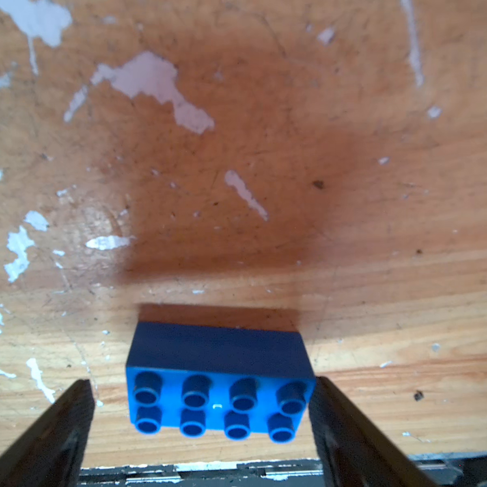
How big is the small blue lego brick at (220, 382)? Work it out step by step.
True size ≈ 6.2 cm
Endpoints: (126, 376), (313, 389)
Size in pixels = √((313 - 126)² + (389 - 376)²) = 187 px
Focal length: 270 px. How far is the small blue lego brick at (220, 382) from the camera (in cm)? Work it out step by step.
Depth = focal length · true size / size in pixels = 270 · 6.2 / 187 = 9.0 cm
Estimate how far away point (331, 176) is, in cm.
7.9
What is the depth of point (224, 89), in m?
0.070
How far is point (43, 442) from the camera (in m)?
0.067
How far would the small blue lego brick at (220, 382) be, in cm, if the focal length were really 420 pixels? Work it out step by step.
Depth = focal length · true size / size in pixels = 420 · 6.2 / 187 = 13.9 cm
